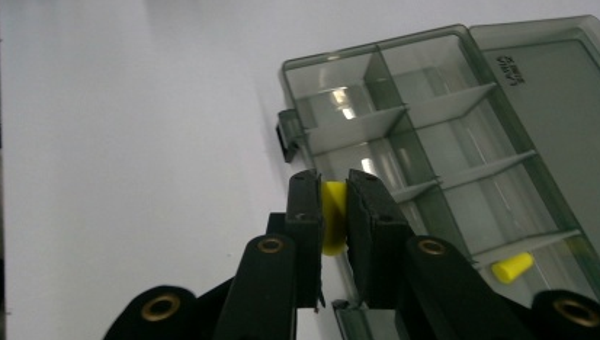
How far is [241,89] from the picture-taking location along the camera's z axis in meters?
0.238

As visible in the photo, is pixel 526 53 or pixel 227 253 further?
pixel 526 53

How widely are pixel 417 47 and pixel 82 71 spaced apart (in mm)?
249

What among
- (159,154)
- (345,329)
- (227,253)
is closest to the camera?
(345,329)

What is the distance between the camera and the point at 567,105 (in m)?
0.238

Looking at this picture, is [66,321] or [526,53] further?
[526,53]

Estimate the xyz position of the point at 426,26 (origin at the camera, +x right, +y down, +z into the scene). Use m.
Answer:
(0.105, -0.119, 0.262)

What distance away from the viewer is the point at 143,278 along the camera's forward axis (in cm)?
19.3

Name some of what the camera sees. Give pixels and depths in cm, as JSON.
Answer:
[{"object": "divided box", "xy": [458, 143], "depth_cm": 22.7}]

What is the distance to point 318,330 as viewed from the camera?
186mm

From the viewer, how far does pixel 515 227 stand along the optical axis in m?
0.208

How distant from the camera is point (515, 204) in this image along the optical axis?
8.35 inches

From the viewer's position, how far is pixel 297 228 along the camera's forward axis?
0.233 ft

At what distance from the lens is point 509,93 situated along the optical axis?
0.235m

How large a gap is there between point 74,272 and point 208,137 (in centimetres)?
11.8

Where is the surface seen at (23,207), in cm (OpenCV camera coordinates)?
(-18.1, 2.4, 20.6)

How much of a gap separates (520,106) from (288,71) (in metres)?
0.176

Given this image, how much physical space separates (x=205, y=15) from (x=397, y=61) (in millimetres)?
160
